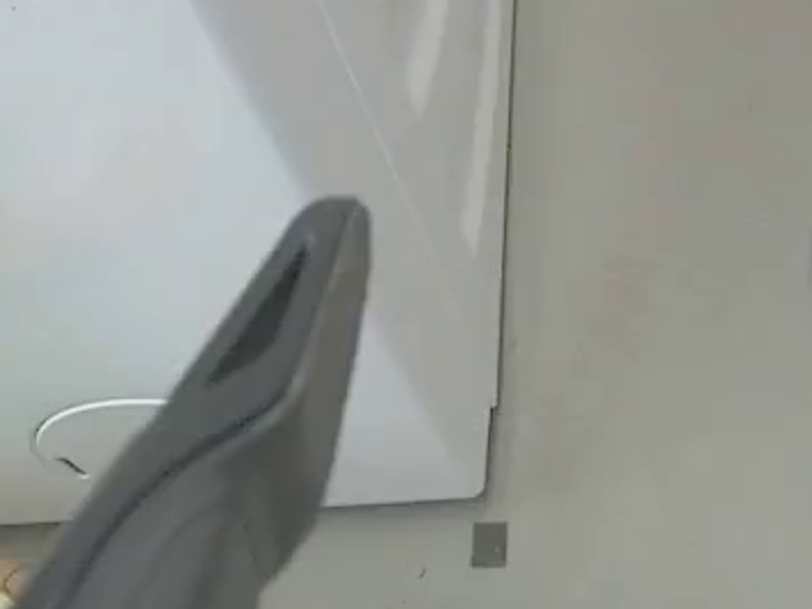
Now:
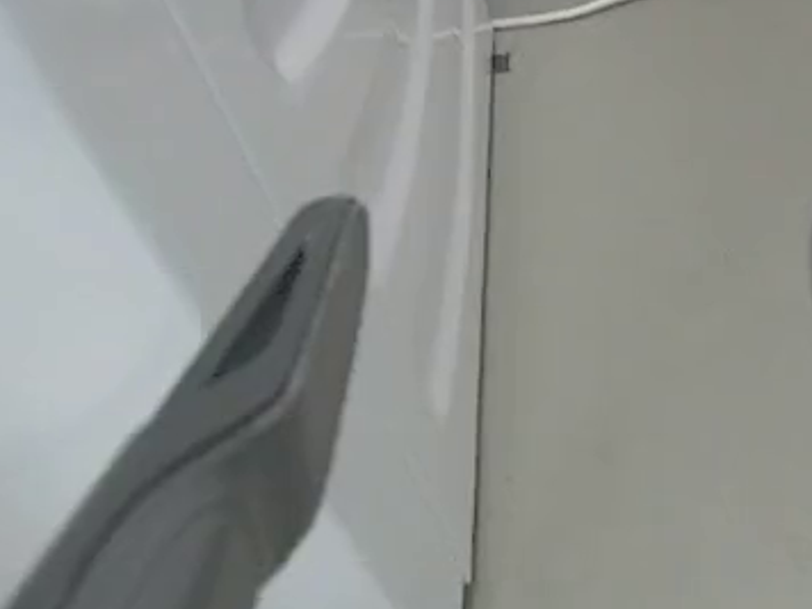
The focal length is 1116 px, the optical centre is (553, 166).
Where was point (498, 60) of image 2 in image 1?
out of view
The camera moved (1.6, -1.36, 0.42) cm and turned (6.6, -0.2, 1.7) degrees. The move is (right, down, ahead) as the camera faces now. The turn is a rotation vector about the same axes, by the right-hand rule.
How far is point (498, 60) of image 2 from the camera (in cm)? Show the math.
Same point in image 1: out of view, so can't triangulate
Depth by eye ≈ 80.9 cm
